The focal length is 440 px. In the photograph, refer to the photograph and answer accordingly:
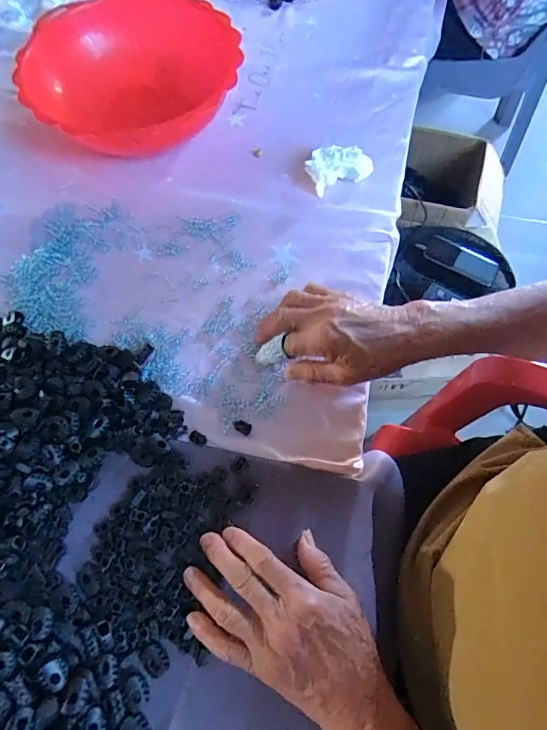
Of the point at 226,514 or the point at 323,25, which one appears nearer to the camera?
the point at 226,514

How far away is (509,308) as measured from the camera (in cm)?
35.3

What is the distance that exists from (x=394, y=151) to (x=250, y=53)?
258 mm

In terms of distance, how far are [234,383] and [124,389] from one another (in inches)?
3.87

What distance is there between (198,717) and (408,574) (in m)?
0.199

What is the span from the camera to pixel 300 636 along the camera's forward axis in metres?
0.280

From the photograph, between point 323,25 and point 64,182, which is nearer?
point 64,182

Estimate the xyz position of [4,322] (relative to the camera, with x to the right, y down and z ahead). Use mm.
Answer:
(-260, -40, 426)

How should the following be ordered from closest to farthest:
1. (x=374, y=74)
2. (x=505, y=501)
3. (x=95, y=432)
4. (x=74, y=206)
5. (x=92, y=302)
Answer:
(x=505, y=501), (x=95, y=432), (x=92, y=302), (x=74, y=206), (x=374, y=74)

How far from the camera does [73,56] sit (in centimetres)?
52.8

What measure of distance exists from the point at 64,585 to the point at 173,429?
0.144 m

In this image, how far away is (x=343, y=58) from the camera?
588 millimetres

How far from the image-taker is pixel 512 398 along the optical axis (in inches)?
17.54

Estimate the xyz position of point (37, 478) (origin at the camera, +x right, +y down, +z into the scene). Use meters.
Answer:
(-0.191, 0.092, 0.354)

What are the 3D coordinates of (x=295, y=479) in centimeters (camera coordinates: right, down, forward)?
(1.8, 9.8, 36.8)

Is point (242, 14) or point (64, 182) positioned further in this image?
point (242, 14)

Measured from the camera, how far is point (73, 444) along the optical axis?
368mm

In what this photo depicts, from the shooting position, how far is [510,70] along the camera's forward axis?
892mm

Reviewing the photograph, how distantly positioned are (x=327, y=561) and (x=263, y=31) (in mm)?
699

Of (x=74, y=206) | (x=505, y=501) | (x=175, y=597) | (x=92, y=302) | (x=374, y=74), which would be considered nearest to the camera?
(x=505, y=501)

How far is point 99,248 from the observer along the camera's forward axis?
47.9 cm

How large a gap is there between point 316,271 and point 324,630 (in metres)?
0.323

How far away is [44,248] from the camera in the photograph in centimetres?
47.2
